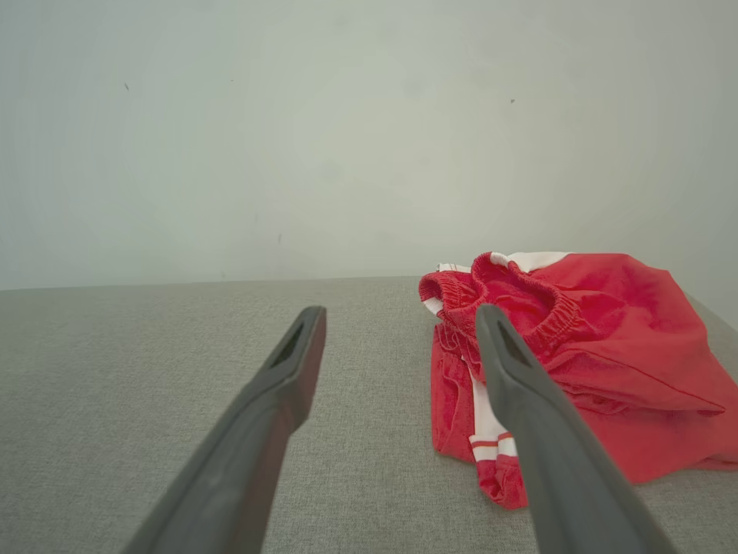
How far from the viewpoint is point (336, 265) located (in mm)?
655

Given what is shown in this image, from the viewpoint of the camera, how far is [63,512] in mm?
232

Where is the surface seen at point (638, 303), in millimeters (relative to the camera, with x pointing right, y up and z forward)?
(197, -20, 253)

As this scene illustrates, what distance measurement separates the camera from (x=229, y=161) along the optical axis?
599mm

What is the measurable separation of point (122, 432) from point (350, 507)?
0.175 meters

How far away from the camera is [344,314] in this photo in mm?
389

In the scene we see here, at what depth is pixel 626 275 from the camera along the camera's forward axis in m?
0.269

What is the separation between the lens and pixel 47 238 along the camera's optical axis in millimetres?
689

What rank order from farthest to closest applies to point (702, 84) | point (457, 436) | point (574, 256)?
point (702, 84)
point (574, 256)
point (457, 436)

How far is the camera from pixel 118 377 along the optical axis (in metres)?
0.329

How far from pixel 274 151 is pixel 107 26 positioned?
27.0 centimetres

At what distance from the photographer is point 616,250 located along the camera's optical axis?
587 mm

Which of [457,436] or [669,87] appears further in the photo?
[669,87]

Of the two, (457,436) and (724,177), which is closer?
(457,436)

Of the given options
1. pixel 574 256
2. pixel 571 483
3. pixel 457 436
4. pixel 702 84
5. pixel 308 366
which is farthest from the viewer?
pixel 702 84

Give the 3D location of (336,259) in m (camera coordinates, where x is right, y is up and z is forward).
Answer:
(-0.055, 0.029, 0.651)

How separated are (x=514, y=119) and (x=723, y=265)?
459 mm

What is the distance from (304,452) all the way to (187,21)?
568 millimetres

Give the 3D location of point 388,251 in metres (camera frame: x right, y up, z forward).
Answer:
(0.033, 0.042, 0.635)

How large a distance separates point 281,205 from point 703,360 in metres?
0.564

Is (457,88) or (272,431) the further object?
(457,88)

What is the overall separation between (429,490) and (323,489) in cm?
6.3

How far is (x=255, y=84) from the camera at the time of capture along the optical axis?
1.792ft
